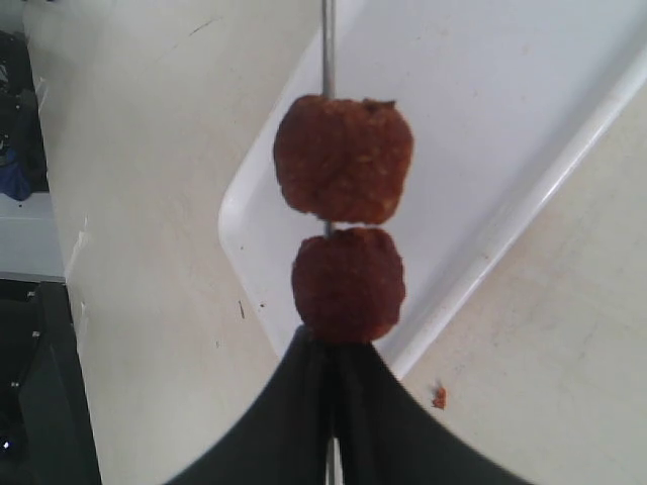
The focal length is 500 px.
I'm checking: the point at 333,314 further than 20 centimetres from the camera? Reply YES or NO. NO.
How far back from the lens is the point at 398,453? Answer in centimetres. It's 6.7 centimetres away.
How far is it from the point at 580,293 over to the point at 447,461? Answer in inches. The distance is about 5.1 inches.
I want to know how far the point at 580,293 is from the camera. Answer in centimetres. Around 17.2 centimetres.
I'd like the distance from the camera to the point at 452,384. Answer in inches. Looks like 7.8 inches.
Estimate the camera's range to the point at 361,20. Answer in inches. That's 11.5 inches.
